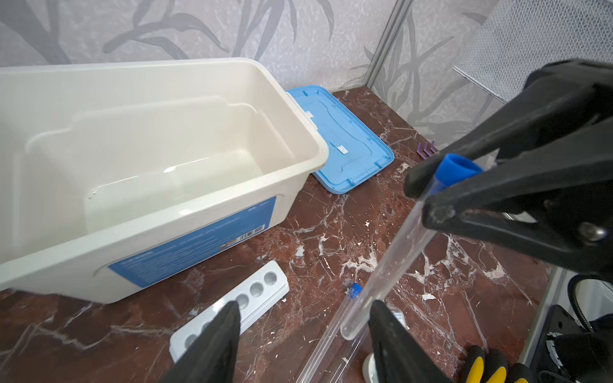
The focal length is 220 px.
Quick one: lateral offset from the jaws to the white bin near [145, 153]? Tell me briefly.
26.2 centimeters to the left, roughly.
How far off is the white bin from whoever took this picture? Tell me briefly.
Close to 35.8 centimeters.
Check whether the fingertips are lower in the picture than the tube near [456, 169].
Yes.
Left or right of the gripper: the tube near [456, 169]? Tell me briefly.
Confirmed: right.
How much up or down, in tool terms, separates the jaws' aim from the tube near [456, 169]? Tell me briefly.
That's 5.4 centimeters up, gripper frame.
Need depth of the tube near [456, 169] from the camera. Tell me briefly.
Somewhere near 9.3 centimeters.
